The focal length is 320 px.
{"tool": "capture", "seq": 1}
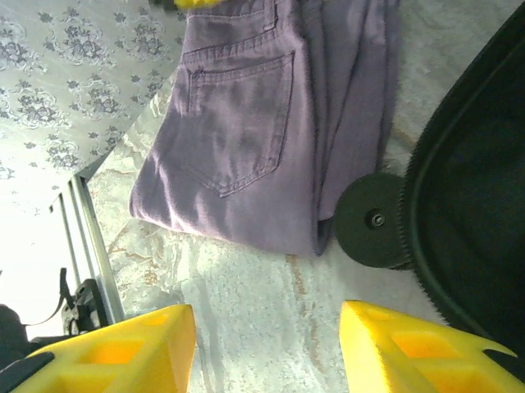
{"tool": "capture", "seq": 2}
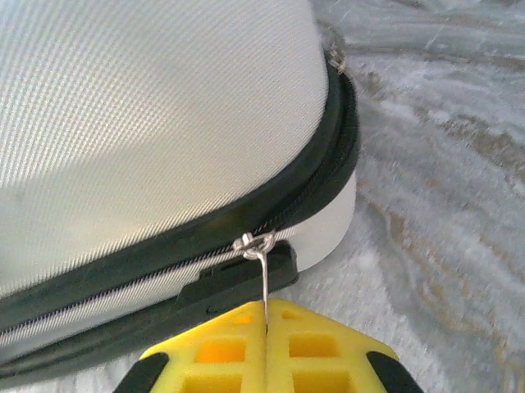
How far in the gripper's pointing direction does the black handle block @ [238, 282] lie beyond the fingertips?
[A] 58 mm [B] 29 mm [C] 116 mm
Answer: B
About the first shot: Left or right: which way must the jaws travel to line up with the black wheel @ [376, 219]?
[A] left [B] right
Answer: B
